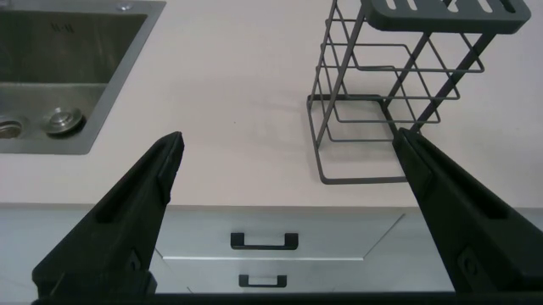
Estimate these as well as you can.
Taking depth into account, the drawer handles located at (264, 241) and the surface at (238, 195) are 5.6 inches apart.
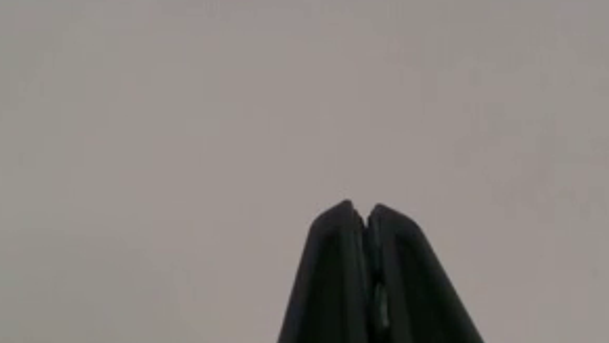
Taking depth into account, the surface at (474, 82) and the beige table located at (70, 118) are 10.8 inches apart.
